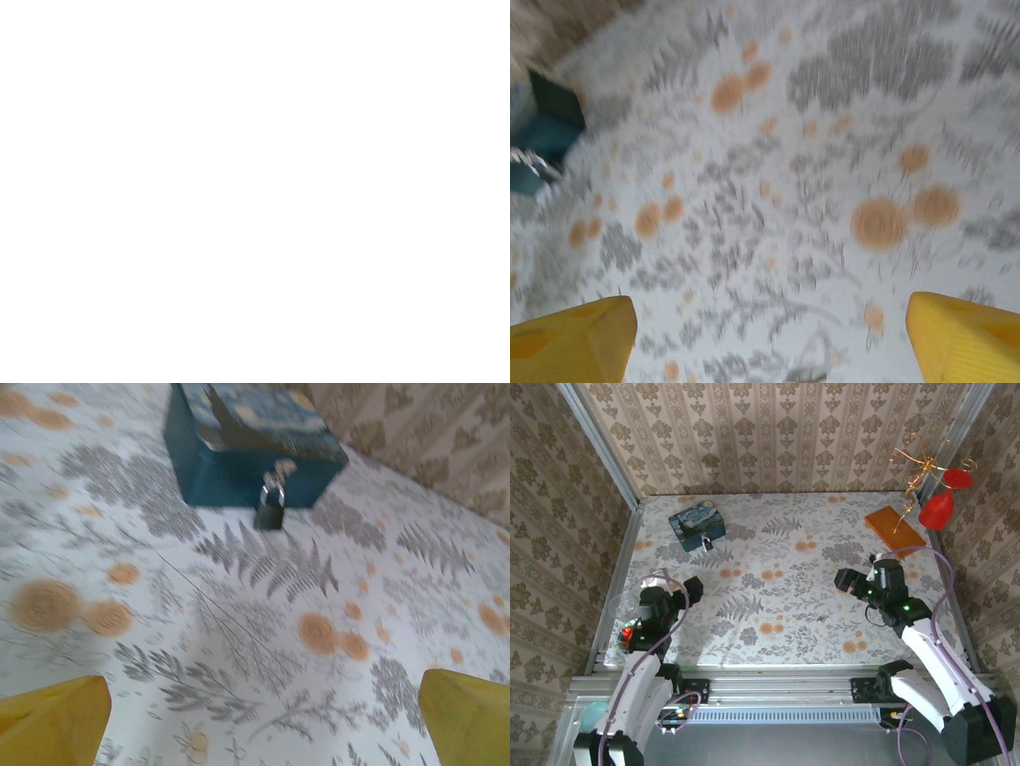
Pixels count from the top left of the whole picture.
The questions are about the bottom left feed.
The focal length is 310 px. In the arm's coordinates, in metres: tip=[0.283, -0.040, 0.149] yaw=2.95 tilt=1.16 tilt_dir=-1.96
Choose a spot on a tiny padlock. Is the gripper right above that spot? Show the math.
Tiny padlock: pixel (270, 511)
Spot straight below the gripper: (175, 754)
Gap right in the picture ≈ 0.057 m
Gap up in the picture ≈ 0.216 m
Picture right, in the arm's axes = (cos(yaw), sin(yaw)) = (cos(2.95), sin(2.95)) = (-0.982, 0.190)
Picture up, in the arm's axes = (-sin(yaw), cos(yaw)) = (-0.190, -0.982)
Move = gap right × picture right + gap up × picture up = 0.057 × (-0.982, 0.190) + 0.216 × (-0.190, -0.982) = (-0.097, -0.201) m
New position = tip + move = (0.283, -0.040) + (-0.097, -0.201) = (0.186, -0.241) m
Distance to move = √((-0.097)² + (-0.201)²) = 0.223 m
Lined up (within 0.02 m)? 0.223 ≥ 0.02, so no
